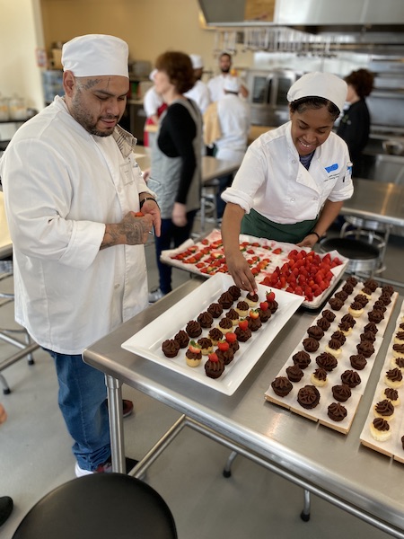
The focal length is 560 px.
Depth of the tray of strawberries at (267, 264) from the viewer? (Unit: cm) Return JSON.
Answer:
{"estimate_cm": 210.9}
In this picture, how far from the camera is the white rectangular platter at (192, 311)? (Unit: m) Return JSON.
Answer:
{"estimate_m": 1.752}
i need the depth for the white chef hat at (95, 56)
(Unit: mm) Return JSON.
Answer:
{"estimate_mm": 1563}
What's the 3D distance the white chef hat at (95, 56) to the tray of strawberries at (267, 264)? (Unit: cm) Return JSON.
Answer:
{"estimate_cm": 96.5}
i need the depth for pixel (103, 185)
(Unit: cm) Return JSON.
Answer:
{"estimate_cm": 169.2}
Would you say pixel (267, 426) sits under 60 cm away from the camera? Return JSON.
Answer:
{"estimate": false}
